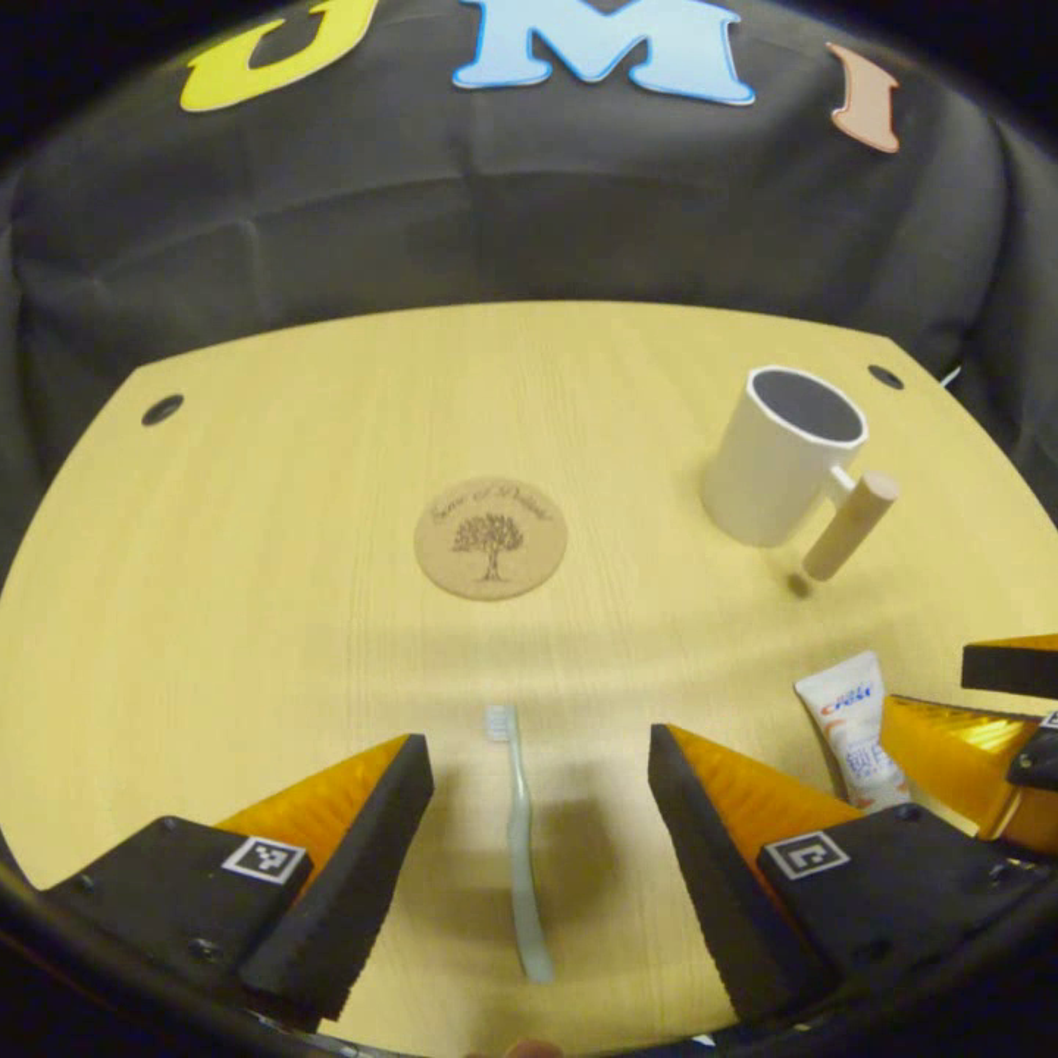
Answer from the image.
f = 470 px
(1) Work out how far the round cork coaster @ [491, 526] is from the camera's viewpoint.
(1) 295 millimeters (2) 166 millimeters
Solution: (1)
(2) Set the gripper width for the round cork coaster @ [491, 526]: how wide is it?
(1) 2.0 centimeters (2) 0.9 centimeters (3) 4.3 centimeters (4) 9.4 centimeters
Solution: (4)
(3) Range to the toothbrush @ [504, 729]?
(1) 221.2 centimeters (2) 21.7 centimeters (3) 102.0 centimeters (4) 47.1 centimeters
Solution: (2)
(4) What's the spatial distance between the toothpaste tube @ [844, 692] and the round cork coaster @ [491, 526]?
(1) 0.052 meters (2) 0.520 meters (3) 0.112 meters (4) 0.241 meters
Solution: (4)
